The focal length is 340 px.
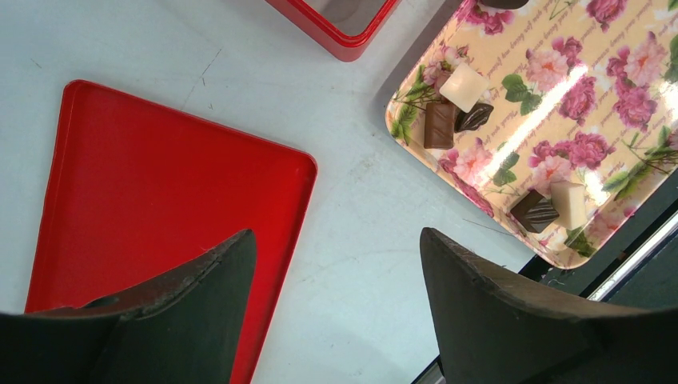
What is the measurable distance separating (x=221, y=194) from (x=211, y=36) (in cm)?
12.3

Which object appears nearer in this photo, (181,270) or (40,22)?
(181,270)

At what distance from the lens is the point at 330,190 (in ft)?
0.94

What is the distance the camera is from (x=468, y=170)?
0.28m

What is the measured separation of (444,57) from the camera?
0.26 metres

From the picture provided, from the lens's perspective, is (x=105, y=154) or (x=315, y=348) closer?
(x=105, y=154)

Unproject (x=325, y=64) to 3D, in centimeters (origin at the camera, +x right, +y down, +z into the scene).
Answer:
(-1.3, -9.9, 26.6)

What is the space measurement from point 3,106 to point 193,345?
311mm

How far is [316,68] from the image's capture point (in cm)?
26.6

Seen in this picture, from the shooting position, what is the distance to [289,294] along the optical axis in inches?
11.97

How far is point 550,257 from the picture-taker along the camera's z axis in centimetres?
28.6

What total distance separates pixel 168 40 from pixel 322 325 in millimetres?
268

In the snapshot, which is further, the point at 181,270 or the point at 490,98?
the point at 490,98

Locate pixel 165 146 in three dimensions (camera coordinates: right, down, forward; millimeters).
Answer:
(-142, -38, 276)

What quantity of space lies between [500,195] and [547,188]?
0.04m

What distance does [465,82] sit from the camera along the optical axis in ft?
0.82

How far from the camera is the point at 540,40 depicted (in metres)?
0.26

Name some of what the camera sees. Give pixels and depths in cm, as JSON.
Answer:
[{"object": "red lid", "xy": [145, 184], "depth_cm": 28.2}]
